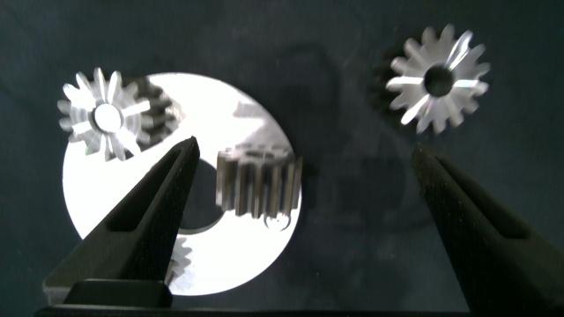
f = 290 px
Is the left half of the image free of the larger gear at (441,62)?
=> yes
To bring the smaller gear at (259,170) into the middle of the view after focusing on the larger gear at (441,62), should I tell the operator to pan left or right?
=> left
